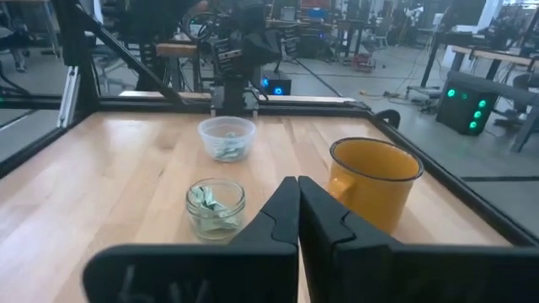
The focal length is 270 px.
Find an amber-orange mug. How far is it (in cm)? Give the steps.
Location: (372, 180)
Edges: (332, 160), (407, 197)
Apparent size = √((407 - 332)² + (197 - 160)²) = 84 px
Real size ≈ 9.4 cm
Distance = focal length · real size / apparent size = 270 · 9.4 / 84 = 30.2 cm
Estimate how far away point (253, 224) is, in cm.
7.0
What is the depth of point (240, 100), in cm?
68.4
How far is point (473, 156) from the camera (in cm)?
256.5
